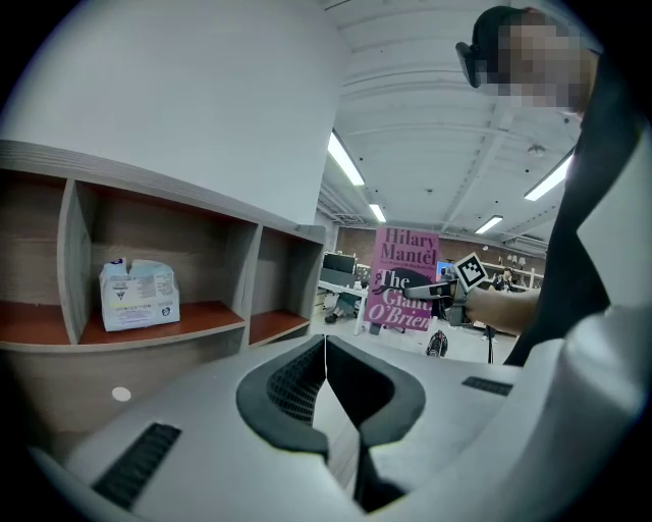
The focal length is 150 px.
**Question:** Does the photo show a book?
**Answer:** Yes.

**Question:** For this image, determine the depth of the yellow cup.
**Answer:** I don't see a yellow cup.

